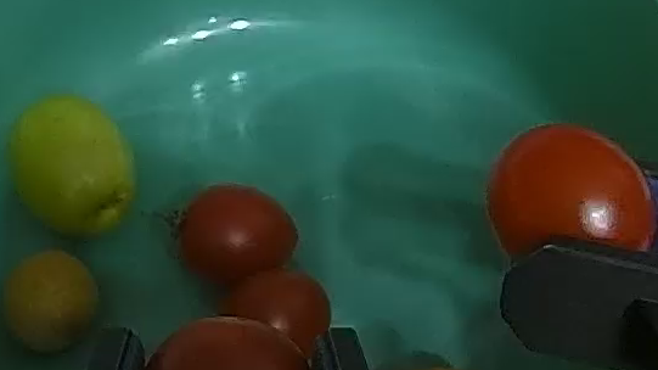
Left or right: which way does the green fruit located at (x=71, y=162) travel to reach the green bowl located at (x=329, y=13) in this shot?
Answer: right
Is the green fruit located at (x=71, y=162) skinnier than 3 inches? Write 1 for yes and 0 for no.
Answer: 1
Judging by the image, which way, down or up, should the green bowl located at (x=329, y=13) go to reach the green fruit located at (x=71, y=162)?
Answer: down
